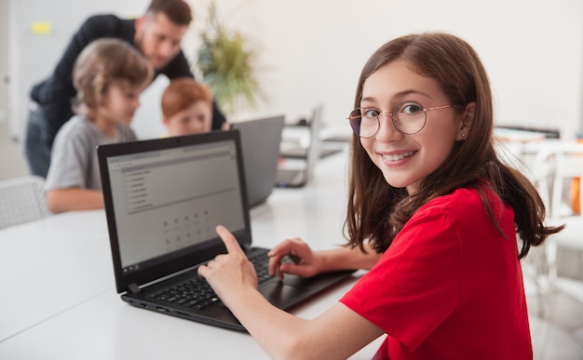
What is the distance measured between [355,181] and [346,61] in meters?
3.92

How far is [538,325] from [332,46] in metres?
3.05

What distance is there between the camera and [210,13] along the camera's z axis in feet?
16.6

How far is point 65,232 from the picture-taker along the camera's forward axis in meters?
1.69

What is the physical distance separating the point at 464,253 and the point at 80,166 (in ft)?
5.20

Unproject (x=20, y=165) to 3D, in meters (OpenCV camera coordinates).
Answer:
(-1.95, -0.11, 4.40)

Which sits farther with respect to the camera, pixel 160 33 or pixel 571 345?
pixel 160 33

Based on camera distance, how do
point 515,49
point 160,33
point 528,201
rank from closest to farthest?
point 528,201 < point 160,33 < point 515,49

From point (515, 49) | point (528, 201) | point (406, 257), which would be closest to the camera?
point (406, 257)

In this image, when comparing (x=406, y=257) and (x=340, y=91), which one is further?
(x=340, y=91)

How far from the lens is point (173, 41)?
2.88m

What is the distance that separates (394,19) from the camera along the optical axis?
15.6 feet

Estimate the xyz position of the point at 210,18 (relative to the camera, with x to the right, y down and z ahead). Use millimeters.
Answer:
(-664, -1335, 5043)

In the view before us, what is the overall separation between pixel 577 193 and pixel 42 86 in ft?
9.05

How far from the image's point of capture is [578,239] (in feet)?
8.48

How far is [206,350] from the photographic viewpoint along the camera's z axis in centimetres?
97

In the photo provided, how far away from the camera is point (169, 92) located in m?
2.48

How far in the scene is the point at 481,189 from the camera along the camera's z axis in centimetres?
92

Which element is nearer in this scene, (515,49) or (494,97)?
(494,97)

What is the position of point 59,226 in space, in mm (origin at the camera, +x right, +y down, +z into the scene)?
(-667, 134, 1758)

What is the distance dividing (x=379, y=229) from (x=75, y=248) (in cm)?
79

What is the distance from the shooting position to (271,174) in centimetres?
207

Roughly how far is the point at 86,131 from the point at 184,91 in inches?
17.6
